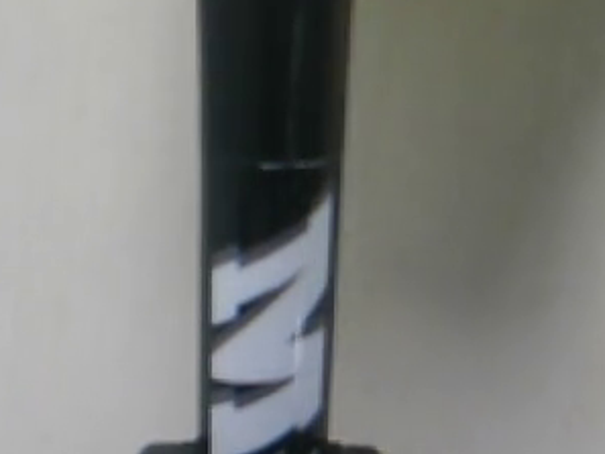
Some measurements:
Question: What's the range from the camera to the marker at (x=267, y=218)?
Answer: Approx. 3.3in.

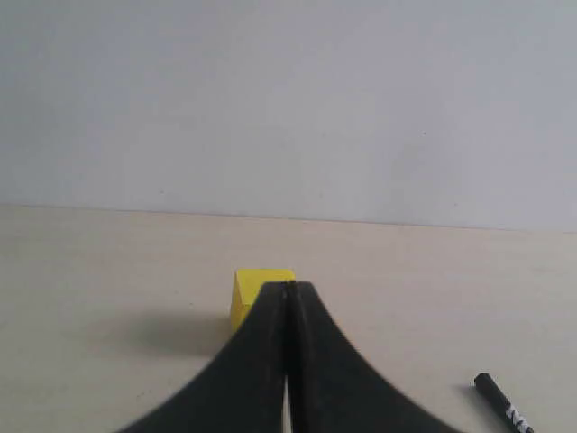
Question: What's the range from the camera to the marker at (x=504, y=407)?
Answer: Approx. 15.4in.

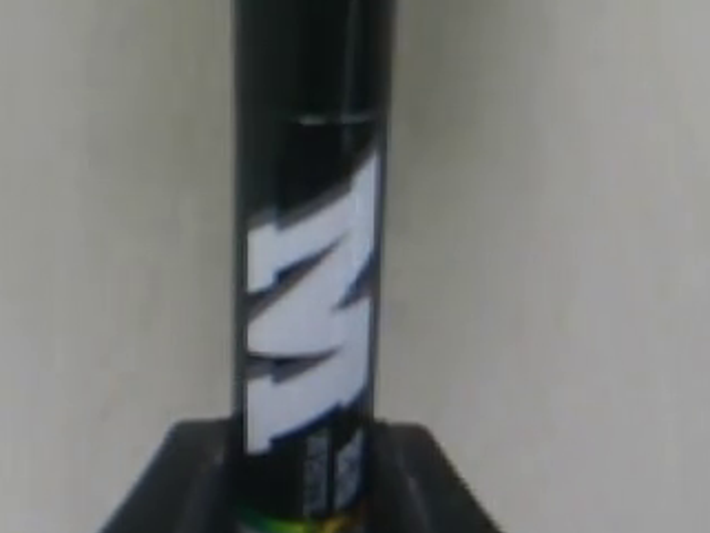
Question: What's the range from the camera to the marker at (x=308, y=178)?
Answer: Approx. 3.3in.

